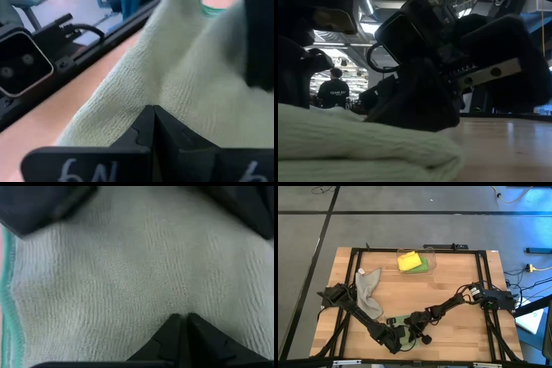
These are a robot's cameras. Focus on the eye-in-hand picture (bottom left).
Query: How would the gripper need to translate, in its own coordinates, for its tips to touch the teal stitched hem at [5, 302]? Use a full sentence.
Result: For the jaws to reach the teal stitched hem at [5, 302], they need to travel 10.7 cm left, 1.1 cm up and 0.7 cm forward.
